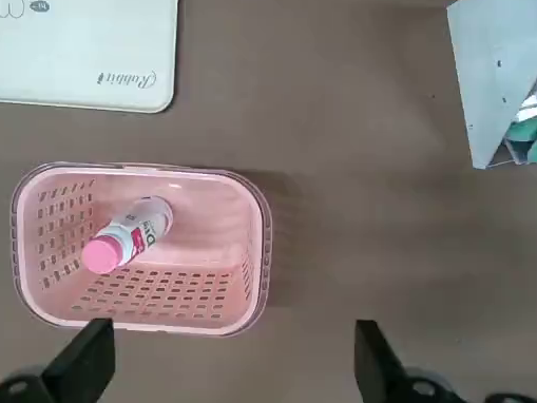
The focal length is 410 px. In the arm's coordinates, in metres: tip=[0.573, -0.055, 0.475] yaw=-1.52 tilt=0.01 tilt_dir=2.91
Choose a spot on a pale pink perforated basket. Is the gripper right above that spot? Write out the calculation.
Pale pink perforated basket: at (204, 298)
Where the gripper would land: (257, 200)
Gap right in the picture ≈ -0.077 m
Gap up in the picture ≈ -0.148 m
Picture right, in the arm's axes = (cos(yaw), sin(yaw)) = (cos(-1.52), sin(-1.52)) = (0.051, -0.999)
Picture up, in the arm's axes = (-sin(yaw), cos(yaw)) = (0.999, 0.051)
Move = gap right × picture right + gap up × picture up = -0.077 × (0.051, -0.999) + (-0.148) × (0.999, 0.051) = (-0.152, 0.069) m
Target = tip + move = (0.573, -0.055) + (-0.152, 0.069) = (0.421, 0.014) m
Length of the move = √((-0.152)² + 0.069²) = 0.167 m
Lined up (within 0.02 m)? 0.167 ≥ 0.02, so no
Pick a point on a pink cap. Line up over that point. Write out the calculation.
Pink cap: at (102, 255)
Where the gripper would land: (257, 200)
Gap right in the picture ≈ -0.164 m
Gap up in the picture ≈ -0.054 m
Picture right, in the arm's axes = (cos(yaw), sin(yaw)) = (cos(-1.52), sin(-1.52)) = (0.051, -0.999)
Picture up, in the arm's axes = (-sin(yaw), cos(yaw)) = (0.999, 0.051)
Move = gap right × picture right + gap up × picture up = -0.164 × (0.051, -0.999) + (-0.054) × (0.999, 0.051) = (-0.062, 0.161) m
Target = tip + move = (0.573, -0.055) + (-0.062, 0.161) = (0.511, 0.106) m
Length of the move = √((-0.062)² + 0.161²) = 0.173 m
Already lined up (within 0.02 m)? 0.173 ≥ 0.02, so no
